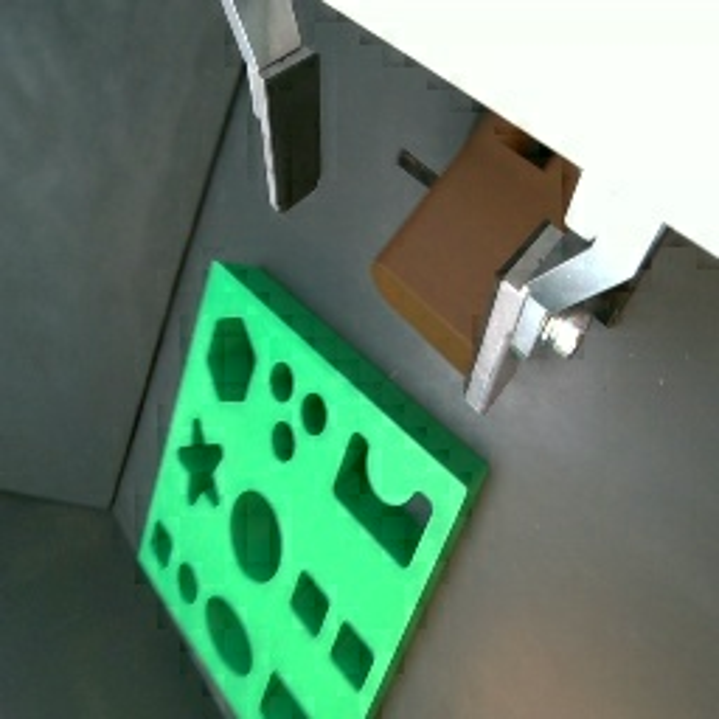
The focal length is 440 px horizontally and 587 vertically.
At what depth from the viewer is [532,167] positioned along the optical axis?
20.2cm

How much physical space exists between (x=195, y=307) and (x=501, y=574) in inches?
12.71

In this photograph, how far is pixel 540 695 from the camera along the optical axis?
274 millimetres

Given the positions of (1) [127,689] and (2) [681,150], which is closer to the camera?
(2) [681,150]

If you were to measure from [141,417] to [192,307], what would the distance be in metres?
0.12

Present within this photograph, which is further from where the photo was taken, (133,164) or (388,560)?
(133,164)

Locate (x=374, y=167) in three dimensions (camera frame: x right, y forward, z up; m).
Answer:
(0.017, 0.323, 0.108)

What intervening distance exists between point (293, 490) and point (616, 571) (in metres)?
0.20

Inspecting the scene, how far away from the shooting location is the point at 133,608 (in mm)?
457

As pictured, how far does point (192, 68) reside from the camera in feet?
1.21

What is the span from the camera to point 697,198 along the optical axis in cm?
6.0

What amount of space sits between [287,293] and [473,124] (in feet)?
0.56

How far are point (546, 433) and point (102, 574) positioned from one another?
1.494 feet

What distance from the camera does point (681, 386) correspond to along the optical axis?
23.2 centimetres

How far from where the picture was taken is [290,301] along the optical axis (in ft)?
1.15

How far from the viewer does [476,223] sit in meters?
0.20

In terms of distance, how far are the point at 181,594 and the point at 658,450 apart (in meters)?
0.36

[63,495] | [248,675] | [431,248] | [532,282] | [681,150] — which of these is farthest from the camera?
[63,495]

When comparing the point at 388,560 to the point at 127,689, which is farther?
the point at 127,689

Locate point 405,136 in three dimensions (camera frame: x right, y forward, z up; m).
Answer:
(0.039, 0.310, 0.120)

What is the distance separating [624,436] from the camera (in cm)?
24.7

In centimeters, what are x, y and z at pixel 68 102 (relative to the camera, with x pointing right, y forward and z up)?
(-23.5, 36.2, 16.2)

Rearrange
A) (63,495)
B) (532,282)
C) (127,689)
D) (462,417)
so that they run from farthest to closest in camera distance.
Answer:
(63,495), (127,689), (462,417), (532,282)
